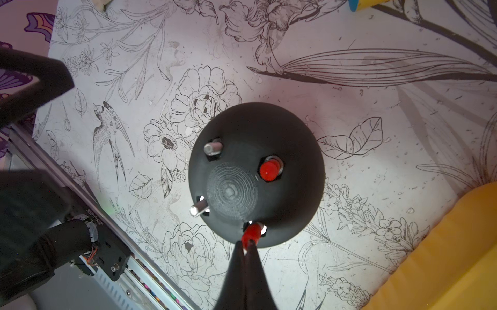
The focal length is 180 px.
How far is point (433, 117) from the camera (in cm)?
16.6
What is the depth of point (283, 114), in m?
0.128
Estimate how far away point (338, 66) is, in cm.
18.6
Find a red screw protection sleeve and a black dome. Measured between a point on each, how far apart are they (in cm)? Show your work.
Red screw protection sleeve: pixel (269, 169), depth ≈ 9.4 cm
Black dome: pixel (290, 140), depth ≈ 11.5 cm
Offset in the image plane ≈ 2.3 cm
Depth offset = 11.5 - 9.4 = 2.1 cm
Distance = sqrt(offset in the image plane^2 + depth offset^2) = sqrt(2.3^2 + 2.1^2) = 3.1 cm
